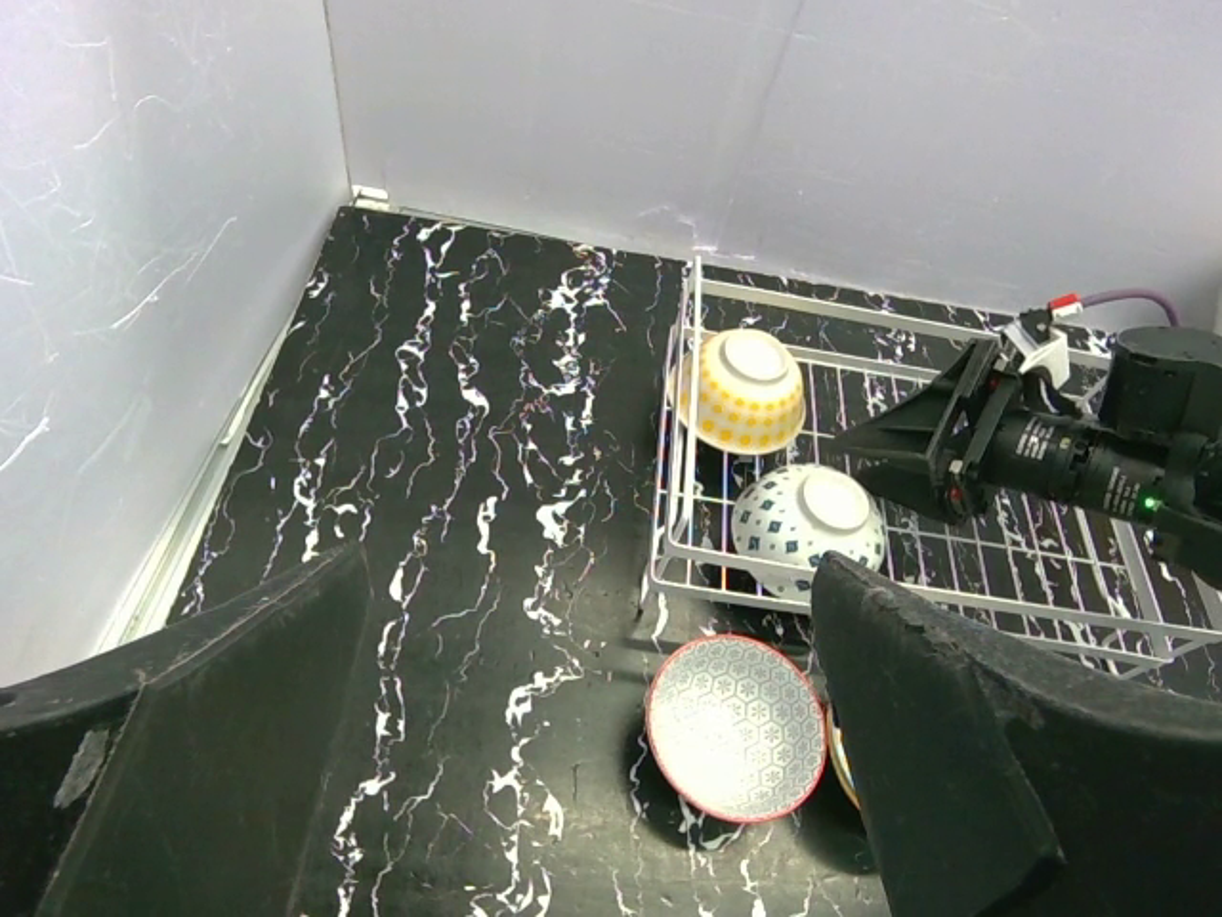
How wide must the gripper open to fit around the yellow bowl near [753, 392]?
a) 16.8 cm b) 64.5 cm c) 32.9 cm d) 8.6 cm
d)
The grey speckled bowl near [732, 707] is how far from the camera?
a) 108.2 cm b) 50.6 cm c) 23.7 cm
b)
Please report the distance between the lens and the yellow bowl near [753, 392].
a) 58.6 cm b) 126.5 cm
a)
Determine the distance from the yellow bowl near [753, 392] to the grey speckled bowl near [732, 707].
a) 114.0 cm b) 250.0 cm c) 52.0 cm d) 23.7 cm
d)
